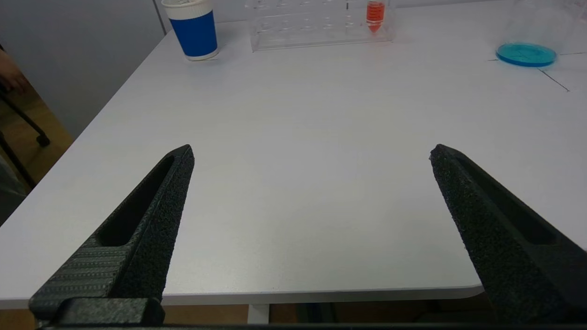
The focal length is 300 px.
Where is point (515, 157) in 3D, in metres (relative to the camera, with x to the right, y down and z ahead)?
(0.214, -0.007, 0.292)

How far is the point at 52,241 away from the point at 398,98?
398mm

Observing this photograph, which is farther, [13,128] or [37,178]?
[13,128]

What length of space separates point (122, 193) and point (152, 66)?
1.037ft

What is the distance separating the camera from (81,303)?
0.197 feet

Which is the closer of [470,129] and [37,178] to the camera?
[470,129]

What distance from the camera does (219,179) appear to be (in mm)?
302

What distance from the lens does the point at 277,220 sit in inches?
10.25

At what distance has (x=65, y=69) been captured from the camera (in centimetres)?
76.8

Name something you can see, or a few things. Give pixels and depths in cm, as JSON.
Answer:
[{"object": "blue cup", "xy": [193, 25], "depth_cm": 47.9}]

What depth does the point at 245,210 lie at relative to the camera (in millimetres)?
270

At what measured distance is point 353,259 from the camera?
22.8 cm

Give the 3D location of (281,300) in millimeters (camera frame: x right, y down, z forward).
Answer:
(-9, 98, 218)

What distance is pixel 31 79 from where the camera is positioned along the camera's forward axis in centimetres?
79.1

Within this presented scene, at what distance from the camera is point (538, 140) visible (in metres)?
0.31

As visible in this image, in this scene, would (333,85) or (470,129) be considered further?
(333,85)

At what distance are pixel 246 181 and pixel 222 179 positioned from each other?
25mm

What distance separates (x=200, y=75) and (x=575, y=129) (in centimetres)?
48.4
